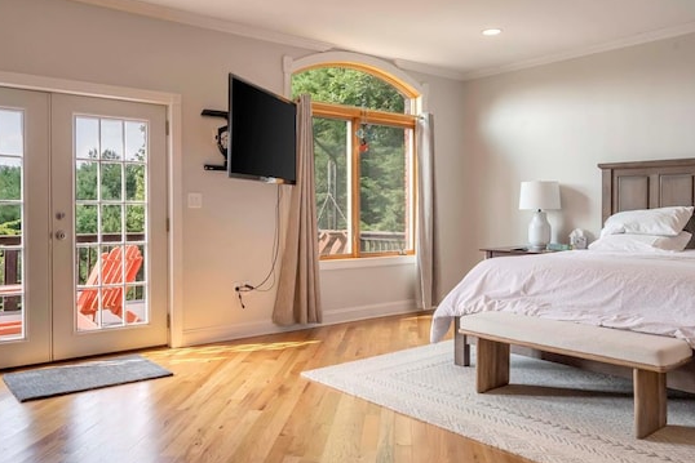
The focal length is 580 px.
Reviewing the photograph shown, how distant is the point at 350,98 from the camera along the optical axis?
18.5 feet

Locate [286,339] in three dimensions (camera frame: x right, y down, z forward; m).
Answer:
(-0.49, 0.87, 4.69)

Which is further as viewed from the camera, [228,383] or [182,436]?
[228,383]

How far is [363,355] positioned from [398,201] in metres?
2.27

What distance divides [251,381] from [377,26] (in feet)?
9.69

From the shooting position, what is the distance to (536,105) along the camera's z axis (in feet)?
19.3

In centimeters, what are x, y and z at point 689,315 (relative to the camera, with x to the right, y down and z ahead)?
(163, 40, 283)

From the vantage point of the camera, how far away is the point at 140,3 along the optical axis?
4.14 metres

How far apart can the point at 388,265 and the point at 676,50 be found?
10.2ft

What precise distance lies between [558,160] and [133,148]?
154 inches

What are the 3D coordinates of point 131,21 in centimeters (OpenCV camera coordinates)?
(-156, -152, 417)

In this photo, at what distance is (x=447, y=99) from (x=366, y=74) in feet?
3.59

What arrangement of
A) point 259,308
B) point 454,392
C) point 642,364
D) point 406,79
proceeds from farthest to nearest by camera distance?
point 406,79 > point 259,308 > point 454,392 > point 642,364

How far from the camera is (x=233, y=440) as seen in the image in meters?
2.63

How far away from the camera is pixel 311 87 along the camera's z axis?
5378 mm

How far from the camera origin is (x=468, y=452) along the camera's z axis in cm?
253

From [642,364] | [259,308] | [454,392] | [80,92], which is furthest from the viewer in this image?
[259,308]

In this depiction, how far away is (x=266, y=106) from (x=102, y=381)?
7.17ft

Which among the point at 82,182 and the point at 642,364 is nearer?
the point at 642,364

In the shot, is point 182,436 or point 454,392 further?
point 454,392

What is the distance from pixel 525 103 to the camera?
598 centimetres

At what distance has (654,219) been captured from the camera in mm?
4624

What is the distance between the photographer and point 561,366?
12.5ft
